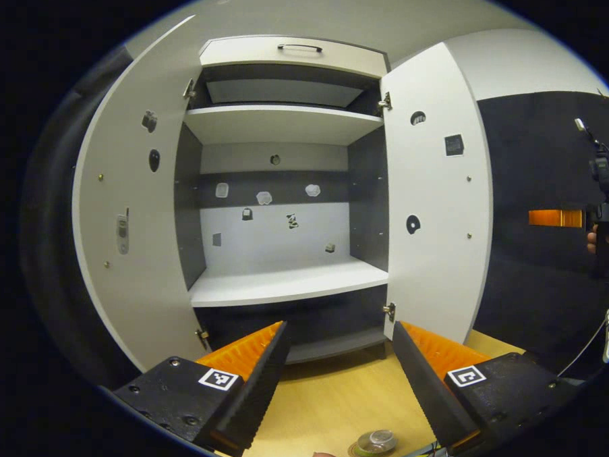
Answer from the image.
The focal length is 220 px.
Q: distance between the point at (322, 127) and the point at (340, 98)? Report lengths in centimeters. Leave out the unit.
22.2

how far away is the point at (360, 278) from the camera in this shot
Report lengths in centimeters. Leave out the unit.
48.7

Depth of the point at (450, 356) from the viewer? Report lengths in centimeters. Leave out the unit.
7.3

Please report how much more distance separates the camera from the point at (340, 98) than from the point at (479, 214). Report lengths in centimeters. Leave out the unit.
38.3

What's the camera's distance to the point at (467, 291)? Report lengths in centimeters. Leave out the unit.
24.2

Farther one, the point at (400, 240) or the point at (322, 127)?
point at (322, 127)

